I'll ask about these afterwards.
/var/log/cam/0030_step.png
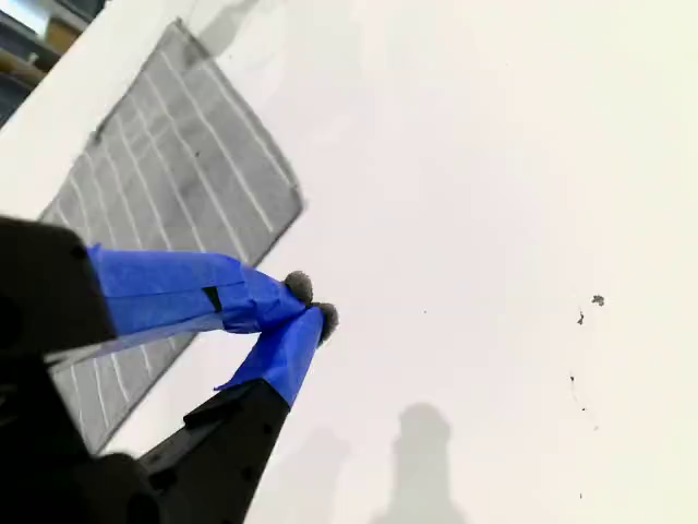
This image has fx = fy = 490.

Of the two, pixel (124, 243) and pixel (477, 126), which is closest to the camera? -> Pixel (477, 126)
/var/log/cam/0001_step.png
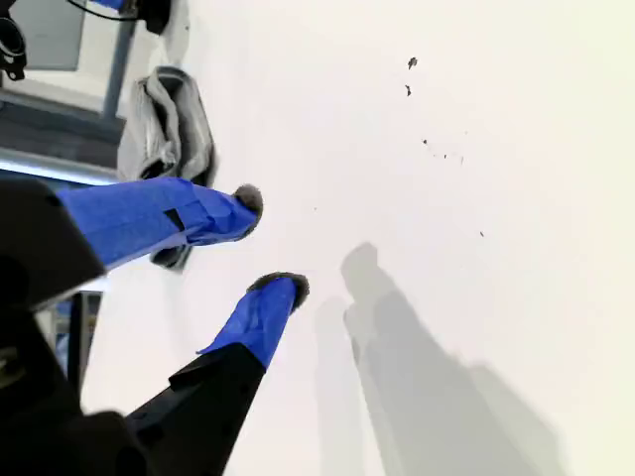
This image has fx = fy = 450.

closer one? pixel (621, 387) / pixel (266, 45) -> Pixel (621, 387)
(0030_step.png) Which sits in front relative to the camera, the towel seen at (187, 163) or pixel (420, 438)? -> Pixel (420, 438)
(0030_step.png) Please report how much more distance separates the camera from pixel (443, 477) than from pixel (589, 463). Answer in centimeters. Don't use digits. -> Three centimetres
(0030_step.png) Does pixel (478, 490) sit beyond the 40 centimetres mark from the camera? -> Nope
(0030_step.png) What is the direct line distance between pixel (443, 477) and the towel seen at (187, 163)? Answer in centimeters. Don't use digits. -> Thirty centimetres
